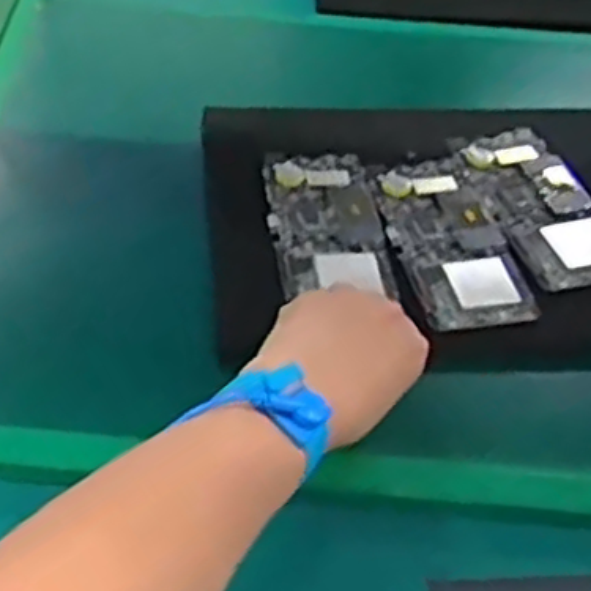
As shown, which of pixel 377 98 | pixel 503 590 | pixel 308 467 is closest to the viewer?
pixel 308 467

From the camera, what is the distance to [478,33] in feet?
2.727

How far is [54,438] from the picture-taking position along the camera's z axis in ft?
1.726

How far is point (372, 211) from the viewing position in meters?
0.653

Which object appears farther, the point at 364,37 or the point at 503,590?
the point at 364,37

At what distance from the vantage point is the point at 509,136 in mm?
707

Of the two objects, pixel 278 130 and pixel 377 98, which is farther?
pixel 377 98

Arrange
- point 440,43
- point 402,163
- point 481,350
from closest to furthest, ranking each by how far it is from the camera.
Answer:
point 481,350, point 402,163, point 440,43

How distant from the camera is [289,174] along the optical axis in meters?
0.675

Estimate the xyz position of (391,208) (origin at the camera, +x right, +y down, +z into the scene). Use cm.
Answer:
(6.4, -5.8, 66.4)

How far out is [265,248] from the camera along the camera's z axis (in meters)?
0.633

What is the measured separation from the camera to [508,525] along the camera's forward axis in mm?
527

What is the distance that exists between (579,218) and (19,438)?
379 mm

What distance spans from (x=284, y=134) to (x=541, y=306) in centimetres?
22.8

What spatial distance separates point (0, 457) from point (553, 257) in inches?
14.32

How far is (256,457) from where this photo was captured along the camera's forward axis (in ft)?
1.384

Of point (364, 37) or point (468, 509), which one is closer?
point (468, 509)

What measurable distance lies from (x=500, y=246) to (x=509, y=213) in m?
0.040

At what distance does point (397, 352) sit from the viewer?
50.6 centimetres

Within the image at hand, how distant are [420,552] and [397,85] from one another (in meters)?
0.579

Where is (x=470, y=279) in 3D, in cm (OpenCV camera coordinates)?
(10.7, -1.0, 61.0)

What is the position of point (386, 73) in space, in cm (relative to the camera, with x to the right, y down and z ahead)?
(8.9, -21.8, 97.3)

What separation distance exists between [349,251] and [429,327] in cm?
7.5
